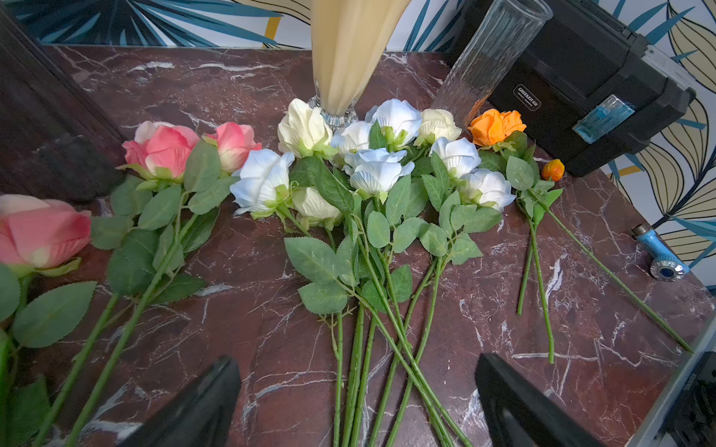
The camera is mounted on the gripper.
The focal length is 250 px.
**Question:** Quick one: is the pink flower near (162, 145) farther from the lens than the orange tulip near (490, 127), or closer?
**Answer:** Closer.

**Question:** Would a person carrying the orange tulip near (490, 127) over to the pink flower near (162, 145) have to move it toward the right or the left side of the photo?
**Answer:** Left.

**Question:** The gripper's maximum opening is 14 cm. Is the orange tulip near (490, 127) narrow enough to go between the fingers?
**Answer:** Yes.

**Question:** Can you confirm whether the pink flower near (162, 145) is wider than 9 cm?
**Answer:** No.

